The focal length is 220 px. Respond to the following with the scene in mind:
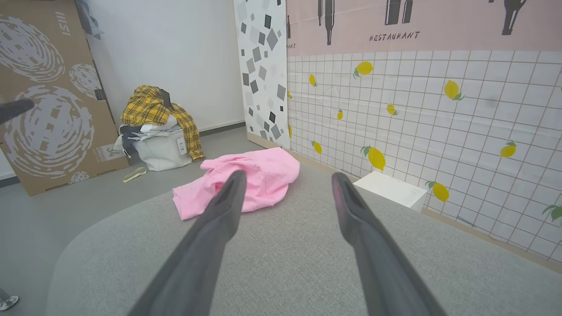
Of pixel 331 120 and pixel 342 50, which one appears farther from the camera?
pixel 331 120

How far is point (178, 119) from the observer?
1.376 metres

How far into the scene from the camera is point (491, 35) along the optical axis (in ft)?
1.775

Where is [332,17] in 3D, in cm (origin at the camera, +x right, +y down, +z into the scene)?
(20.6, -57.0, 87.5)

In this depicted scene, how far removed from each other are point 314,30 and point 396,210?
0.886m

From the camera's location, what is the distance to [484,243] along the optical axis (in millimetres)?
302

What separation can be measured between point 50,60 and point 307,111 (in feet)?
4.632

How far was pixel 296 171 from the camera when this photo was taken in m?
0.438

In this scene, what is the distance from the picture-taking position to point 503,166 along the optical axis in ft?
1.961

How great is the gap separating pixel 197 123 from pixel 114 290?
1785 millimetres

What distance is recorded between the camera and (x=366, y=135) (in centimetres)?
91.6

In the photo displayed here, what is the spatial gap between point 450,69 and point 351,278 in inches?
27.42

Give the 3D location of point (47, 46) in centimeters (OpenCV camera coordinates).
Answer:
(-124.8, -59.1, 107.9)

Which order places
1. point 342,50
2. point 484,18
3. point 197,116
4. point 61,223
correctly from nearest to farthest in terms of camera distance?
point 484,18
point 342,50
point 61,223
point 197,116

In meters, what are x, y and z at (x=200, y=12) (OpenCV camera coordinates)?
(-0.622, -1.111, 1.631)

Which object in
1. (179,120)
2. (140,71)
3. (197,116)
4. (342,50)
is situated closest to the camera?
(342,50)

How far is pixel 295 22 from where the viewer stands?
40.41 inches

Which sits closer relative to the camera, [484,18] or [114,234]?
[114,234]

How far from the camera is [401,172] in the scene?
0.848 m

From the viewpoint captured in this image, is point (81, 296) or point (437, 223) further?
point (437, 223)

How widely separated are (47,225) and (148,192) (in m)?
0.448

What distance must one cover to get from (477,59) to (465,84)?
0.069 meters

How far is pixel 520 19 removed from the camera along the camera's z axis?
0.489 metres
